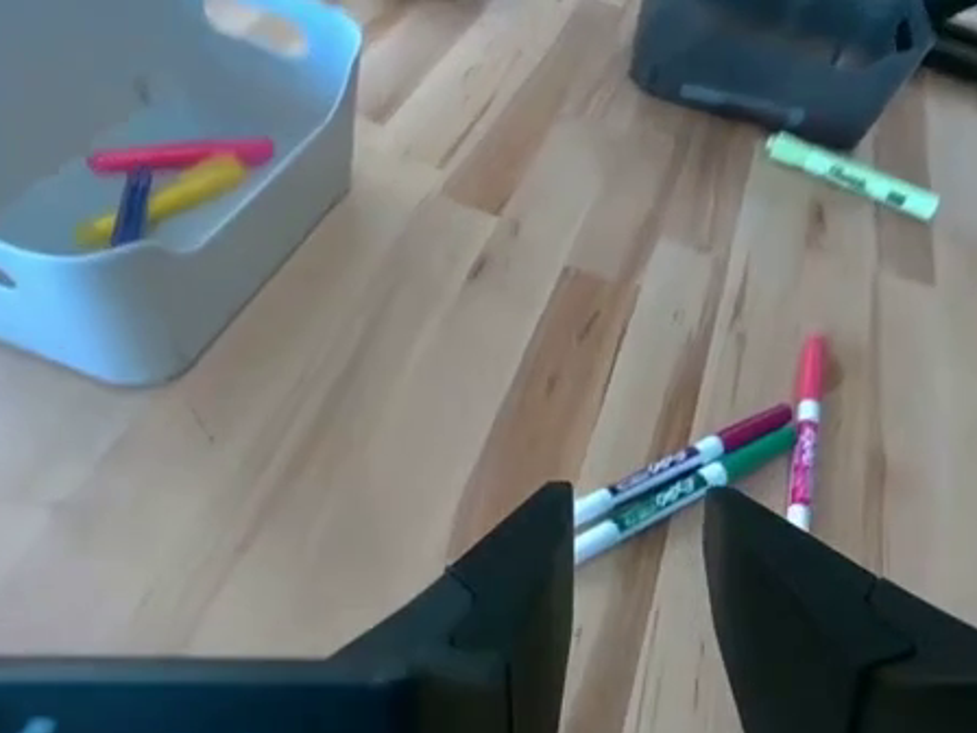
Input: Does the pink highlighter at (x=177, y=153) have to move left or right to be centred horizontally in the picture?
[1] left
[2] right
Output: 2
Input: left or right: which way should the yellow marker at (x=216, y=173) move to be centred horizontally in the shot?
[1] right
[2] left
Output: 1
